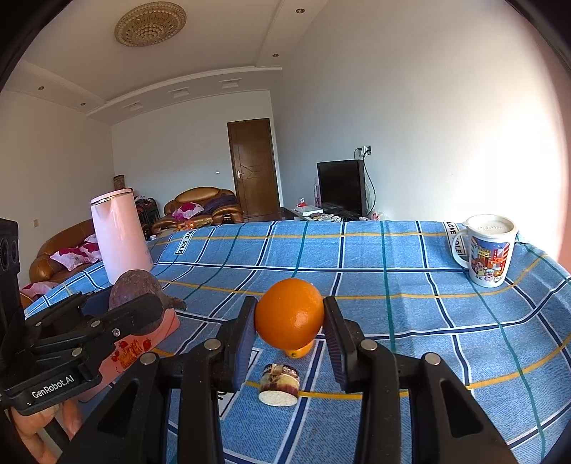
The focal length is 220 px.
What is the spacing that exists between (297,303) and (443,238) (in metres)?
0.383

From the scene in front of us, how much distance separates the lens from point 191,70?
244.0 cm

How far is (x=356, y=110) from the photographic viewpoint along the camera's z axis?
1.534m

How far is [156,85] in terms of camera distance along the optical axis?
244.5 cm

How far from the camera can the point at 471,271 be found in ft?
0.876

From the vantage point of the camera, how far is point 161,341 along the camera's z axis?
23.8cm

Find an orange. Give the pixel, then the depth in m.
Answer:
[290, 318], 0.102 m

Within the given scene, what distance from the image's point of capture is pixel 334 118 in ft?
6.246

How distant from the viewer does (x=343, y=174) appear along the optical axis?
5.583 feet

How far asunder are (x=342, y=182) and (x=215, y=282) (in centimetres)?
160.5

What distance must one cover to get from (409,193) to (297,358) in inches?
54.75

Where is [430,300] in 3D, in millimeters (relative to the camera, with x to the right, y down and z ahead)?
(197, 75, 249)

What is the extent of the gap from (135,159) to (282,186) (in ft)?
10.557

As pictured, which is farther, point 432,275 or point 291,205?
point 291,205

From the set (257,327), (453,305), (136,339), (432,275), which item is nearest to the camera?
(257,327)

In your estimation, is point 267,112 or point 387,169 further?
point 267,112

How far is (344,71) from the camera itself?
57.93 inches

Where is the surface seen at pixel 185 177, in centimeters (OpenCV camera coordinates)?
(-201.4, -134.6, 384.3)
